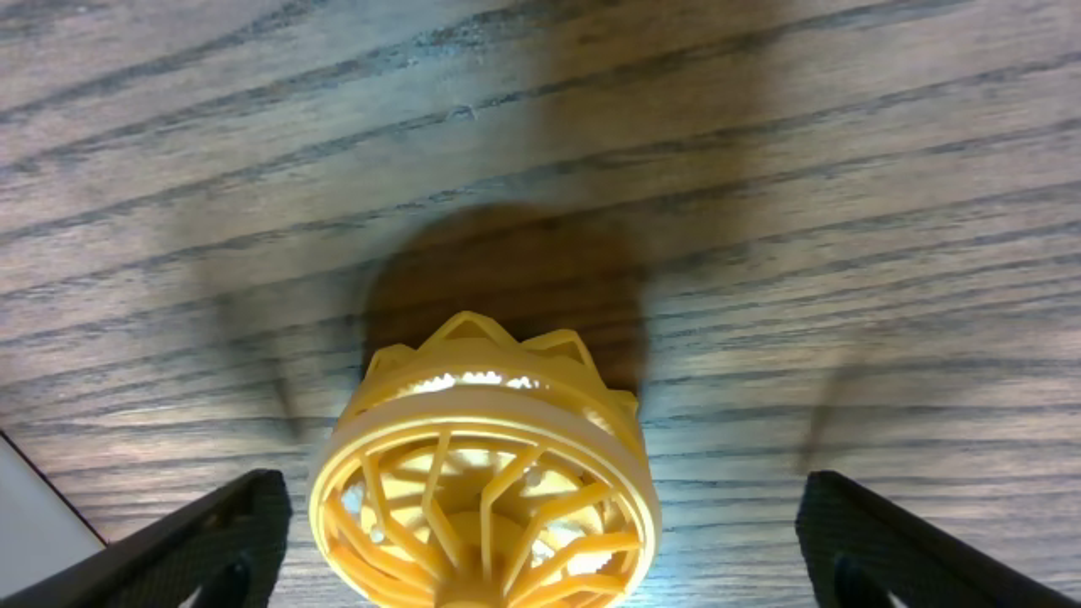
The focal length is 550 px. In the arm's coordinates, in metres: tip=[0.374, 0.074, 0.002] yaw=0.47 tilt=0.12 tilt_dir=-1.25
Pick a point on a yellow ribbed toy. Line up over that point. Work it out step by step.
Yellow ribbed toy: at (487, 465)
Going straight down, the gripper lands at: (535, 460)
Gap right in the image: about -0.006 m
Gap up in the image: about 0.024 m
Image right, in the arm's axes = (cos(yaw), sin(yaw)) = (cos(0.47), sin(0.47)) = (0.892, 0.453)
Image up, in the arm's axes = (-sin(yaw), cos(yaw)) = (-0.453, 0.892)
Move = gap right * image right + gap up * image up = -0.006 * (0.892, 0.453) + 0.024 * (-0.453, 0.892) = (-0.016, 0.019) m
Target = tip + move = (0.374, 0.074) + (-0.016, 0.019) = (0.358, 0.093) m
Distance to move = sqrt((-0.016)^2 + 0.019^2) = 0.025 m
Lined up before the move (within 0.02 m)? 0.025 >= 0.02, so no
